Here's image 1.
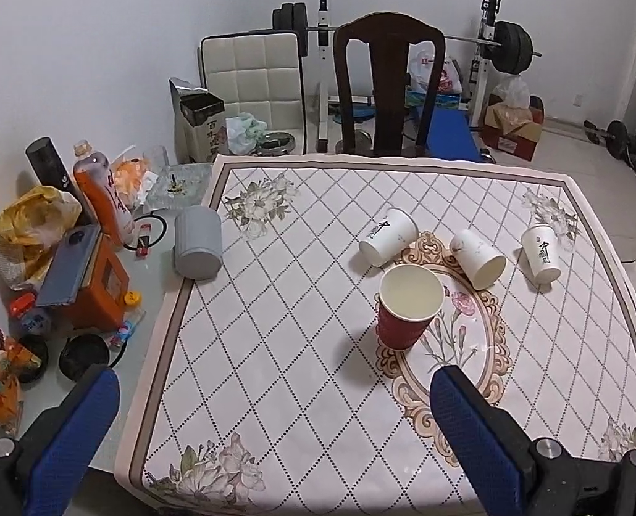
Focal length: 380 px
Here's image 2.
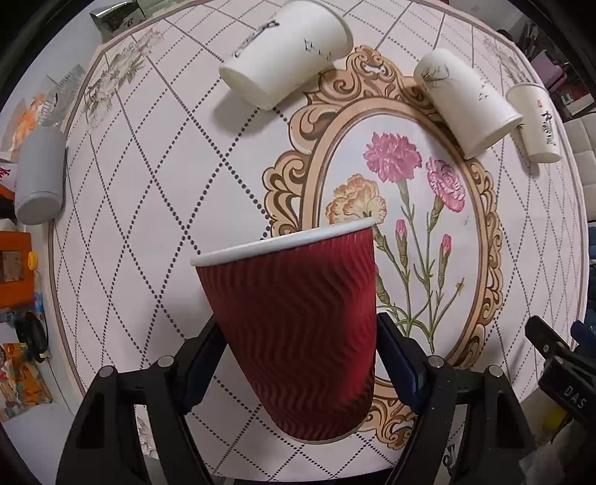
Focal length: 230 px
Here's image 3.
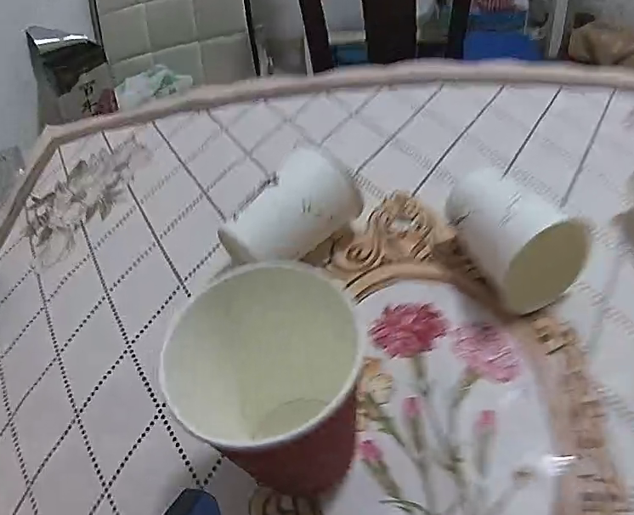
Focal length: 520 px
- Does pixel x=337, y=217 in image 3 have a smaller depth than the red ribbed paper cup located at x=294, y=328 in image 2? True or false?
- False
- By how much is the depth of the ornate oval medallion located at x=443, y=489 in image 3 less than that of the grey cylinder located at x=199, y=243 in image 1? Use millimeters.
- 324 mm
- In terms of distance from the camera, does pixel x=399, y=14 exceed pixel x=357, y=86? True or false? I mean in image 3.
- True
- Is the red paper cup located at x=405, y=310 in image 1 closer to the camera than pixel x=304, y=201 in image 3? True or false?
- False
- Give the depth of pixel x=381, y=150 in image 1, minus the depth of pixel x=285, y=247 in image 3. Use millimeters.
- 1104 mm
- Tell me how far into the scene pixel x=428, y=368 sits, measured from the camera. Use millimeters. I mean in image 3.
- ~317 mm
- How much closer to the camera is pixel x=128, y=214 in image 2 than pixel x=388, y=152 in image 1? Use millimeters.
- 1305 mm
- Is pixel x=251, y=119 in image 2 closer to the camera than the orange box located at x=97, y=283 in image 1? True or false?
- True
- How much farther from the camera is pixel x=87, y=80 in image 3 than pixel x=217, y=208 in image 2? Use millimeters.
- 814 mm
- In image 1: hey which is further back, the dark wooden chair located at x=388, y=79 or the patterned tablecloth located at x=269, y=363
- The dark wooden chair
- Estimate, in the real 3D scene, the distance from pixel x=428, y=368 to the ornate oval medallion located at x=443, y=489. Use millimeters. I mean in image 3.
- ~80 mm
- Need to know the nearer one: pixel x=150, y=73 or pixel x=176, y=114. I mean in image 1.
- Pixel x=150, y=73
